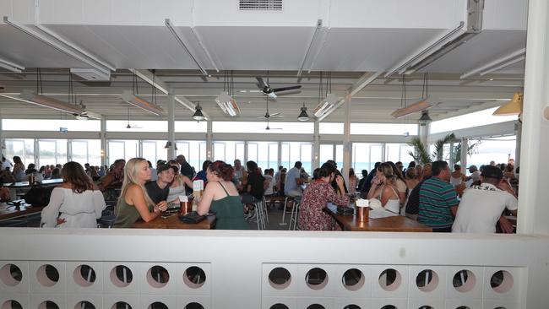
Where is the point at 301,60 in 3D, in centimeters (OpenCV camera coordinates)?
(34, -116, 363)

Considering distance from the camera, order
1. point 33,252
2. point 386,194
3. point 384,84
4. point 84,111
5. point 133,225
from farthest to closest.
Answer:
point 384,84 > point 84,111 > point 386,194 > point 133,225 > point 33,252

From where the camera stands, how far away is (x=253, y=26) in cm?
278

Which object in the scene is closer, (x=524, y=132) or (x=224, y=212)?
(x=524, y=132)

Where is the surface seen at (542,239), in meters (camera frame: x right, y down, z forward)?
(1.23, 0.39, 1.35)

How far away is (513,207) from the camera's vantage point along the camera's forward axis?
250 cm

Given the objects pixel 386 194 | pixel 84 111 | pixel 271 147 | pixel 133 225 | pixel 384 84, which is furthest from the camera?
pixel 271 147

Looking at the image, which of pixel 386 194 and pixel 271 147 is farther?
pixel 271 147

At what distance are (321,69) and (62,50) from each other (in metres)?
3.04

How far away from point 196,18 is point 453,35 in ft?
7.98

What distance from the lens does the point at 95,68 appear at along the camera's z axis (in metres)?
3.83

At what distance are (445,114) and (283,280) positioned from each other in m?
13.4

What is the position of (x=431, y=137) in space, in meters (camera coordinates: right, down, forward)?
(7.77, -0.86, 14.59)

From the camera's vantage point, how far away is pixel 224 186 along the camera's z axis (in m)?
2.84

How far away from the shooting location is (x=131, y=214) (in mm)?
2697

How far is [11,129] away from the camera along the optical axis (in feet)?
48.6

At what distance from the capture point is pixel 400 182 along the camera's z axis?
4238 millimetres

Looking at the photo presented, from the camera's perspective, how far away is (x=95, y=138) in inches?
572

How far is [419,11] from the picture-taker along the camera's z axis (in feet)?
9.07

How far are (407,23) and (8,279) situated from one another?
11.1ft

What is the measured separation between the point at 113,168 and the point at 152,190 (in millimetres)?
3586

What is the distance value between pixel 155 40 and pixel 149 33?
0.18 meters

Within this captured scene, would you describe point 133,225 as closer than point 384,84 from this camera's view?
Yes
